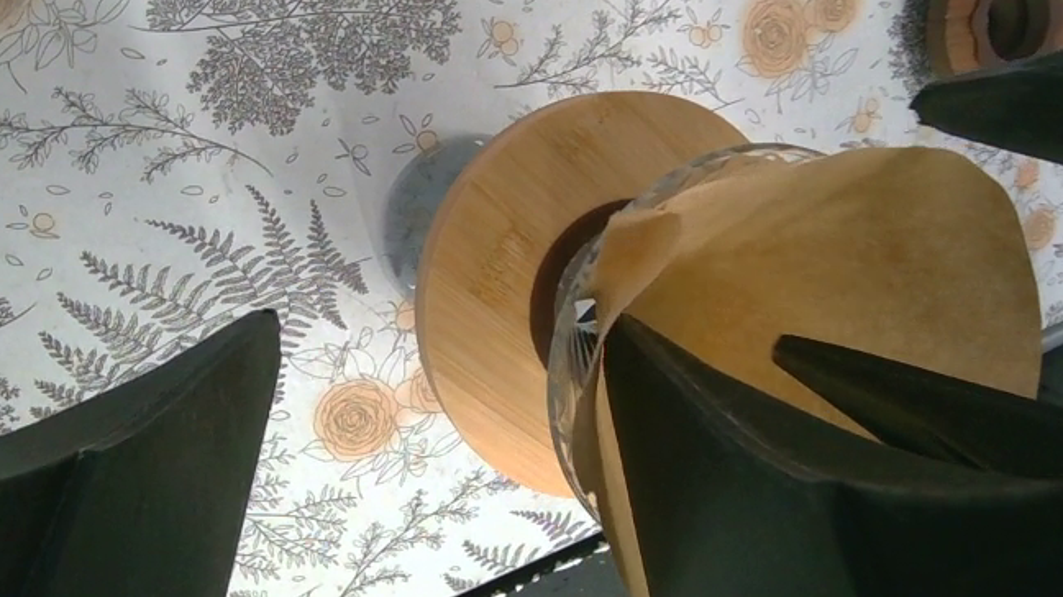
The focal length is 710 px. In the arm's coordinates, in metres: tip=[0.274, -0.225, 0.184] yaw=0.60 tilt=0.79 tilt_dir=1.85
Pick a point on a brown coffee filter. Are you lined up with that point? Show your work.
Brown coffee filter: pixel (852, 250)
Where the gripper would land if it went straight down: (327, 226)
Gap right in the image: about 0.083 m
Gap up in the image: about 0.016 m (as if seen from straight overhead; perspective puts the point's pixel below the landing spot)
Image right, in the arm's axes = (cos(yaw), sin(yaw)) = (cos(0.60), sin(0.60)) = (0.825, 0.565)
Image up, in the arm's axes = (-sin(yaw), cos(yaw)) = (-0.565, 0.825)
Move = gap right * image right + gap up * image up = 0.083 * (0.825, 0.565) + 0.016 * (-0.565, 0.825) = (0.059, 0.060) m
New position = tip + move = (0.274, -0.225) + (0.059, 0.060) = (0.333, -0.165) m
Length of the move = sqrt(0.059^2 + 0.060^2) = 0.084 m
Lined up (within 0.02 m)? 0.084 >= 0.02, so no
